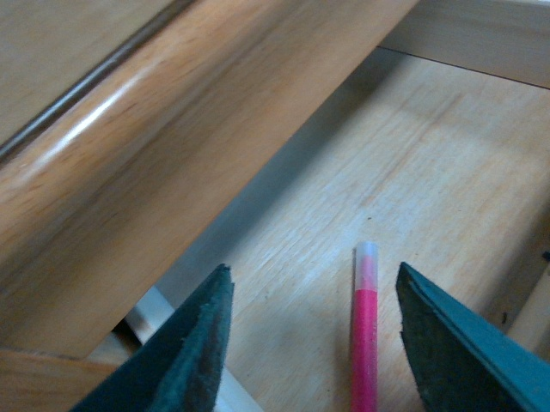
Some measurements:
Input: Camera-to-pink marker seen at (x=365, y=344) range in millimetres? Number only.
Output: 227
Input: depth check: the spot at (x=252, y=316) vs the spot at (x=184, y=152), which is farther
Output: spot at (x=252, y=316)
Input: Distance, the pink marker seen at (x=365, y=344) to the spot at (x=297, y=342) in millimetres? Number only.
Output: 51
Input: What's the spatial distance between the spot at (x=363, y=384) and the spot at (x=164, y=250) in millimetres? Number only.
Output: 152
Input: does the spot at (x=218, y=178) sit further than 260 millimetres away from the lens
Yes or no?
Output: No.
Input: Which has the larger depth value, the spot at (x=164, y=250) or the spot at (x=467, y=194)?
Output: spot at (x=467, y=194)
